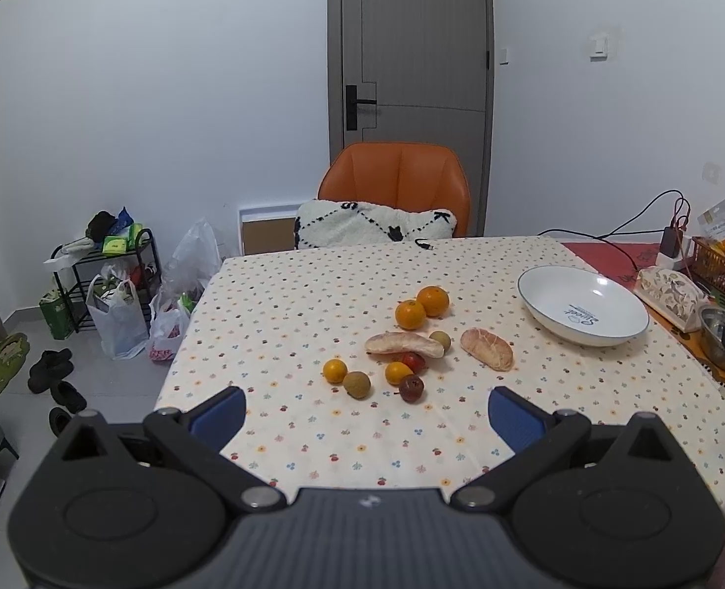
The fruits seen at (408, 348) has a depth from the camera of thirty-nine centimetres.
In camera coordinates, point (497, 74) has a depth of one hundred sixty-five centimetres.
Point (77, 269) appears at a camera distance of one hundred seventy-four centimetres.
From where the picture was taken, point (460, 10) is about one hundred forty-nine centimetres away.
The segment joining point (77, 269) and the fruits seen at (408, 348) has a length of two hundred twenty-five centimetres.
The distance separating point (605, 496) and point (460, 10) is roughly two hundred nineteen centimetres.
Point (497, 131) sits one hundred seventy-nine centimetres from the camera.
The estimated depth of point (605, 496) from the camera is five centimetres.
